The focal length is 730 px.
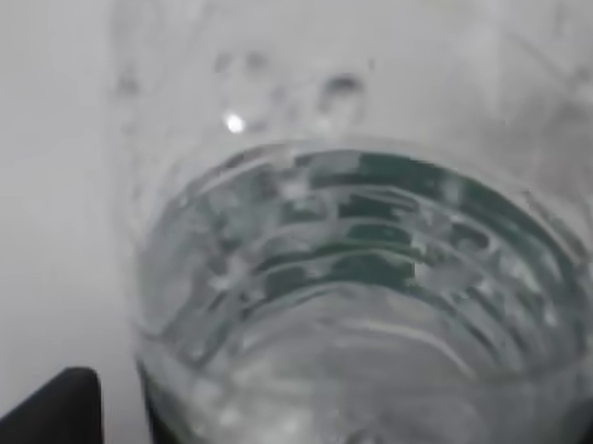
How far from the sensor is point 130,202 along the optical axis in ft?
0.79

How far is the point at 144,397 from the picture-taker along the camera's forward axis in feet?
0.58

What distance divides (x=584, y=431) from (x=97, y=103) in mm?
232

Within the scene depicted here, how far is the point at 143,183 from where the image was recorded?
24.8cm

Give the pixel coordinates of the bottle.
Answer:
[391, 254]

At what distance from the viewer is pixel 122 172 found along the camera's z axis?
0.25 metres

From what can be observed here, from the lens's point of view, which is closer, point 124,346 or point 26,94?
point 124,346

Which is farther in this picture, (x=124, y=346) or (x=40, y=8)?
(x=40, y=8)

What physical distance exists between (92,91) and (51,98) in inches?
0.63

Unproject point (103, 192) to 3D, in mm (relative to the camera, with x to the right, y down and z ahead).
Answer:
(-64, -10, 243)

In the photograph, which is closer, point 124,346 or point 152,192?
point 124,346

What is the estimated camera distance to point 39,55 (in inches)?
12.48

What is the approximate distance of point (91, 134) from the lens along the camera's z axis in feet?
0.88

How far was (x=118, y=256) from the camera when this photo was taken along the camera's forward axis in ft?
0.72

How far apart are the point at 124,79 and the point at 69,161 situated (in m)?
0.06

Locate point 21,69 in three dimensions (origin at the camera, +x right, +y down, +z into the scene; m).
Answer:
(-0.114, -0.064, 0.307)

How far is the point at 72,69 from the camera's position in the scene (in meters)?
0.31

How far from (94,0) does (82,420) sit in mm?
295
